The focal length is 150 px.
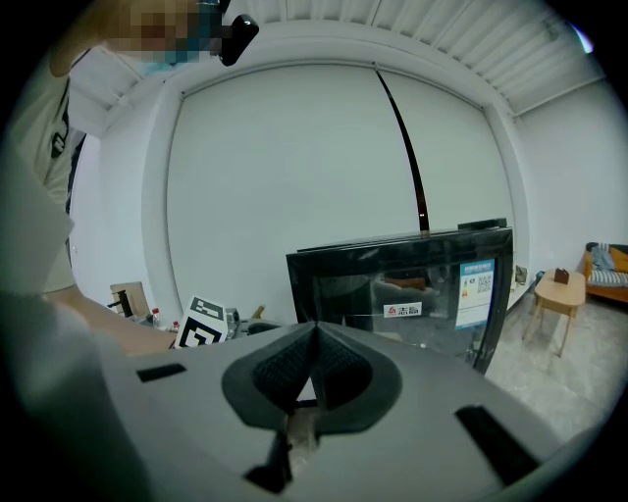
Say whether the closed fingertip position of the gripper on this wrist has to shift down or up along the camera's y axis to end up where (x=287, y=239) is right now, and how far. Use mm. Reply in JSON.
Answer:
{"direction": "up", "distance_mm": 117}

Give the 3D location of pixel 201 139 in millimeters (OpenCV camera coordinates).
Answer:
(-807, -781, 732)

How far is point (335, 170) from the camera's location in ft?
2.71

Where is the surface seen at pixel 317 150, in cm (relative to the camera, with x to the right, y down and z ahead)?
(0.3, -61.8, 80.9)

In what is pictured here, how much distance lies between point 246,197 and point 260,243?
0.29 meters

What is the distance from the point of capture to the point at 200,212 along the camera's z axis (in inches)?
30.50

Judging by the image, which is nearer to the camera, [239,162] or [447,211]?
[239,162]

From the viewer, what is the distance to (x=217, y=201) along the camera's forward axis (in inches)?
30.71

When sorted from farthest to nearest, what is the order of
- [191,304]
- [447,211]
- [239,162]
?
1. [447,211]
2. [239,162]
3. [191,304]

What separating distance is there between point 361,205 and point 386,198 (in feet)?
0.59

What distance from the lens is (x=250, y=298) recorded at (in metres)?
0.84

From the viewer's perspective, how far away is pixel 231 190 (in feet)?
2.57

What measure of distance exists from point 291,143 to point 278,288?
89.4 centimetres

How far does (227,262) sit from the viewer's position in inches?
31.96

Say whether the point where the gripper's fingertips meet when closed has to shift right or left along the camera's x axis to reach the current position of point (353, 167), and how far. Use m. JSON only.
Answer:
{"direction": "right", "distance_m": 0.236}

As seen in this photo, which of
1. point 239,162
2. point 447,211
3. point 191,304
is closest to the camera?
point 191,304

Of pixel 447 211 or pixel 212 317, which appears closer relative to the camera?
pixel 212 317

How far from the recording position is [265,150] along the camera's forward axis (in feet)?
2.56

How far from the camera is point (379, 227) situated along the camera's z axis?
34.46 inches

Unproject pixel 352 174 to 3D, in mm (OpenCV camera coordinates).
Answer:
(220, -474, 838)

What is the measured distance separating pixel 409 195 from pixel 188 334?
1184 millimetres

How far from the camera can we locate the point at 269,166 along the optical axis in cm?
79.1

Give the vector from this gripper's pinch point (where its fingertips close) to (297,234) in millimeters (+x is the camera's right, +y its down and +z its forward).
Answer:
(-102, -145, 731)

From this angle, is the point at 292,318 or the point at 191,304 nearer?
the point at 191,304

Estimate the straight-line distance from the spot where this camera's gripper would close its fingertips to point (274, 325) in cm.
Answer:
20.3

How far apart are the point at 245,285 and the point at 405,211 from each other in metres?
1.12

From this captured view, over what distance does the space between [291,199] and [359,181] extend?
1.401 feet
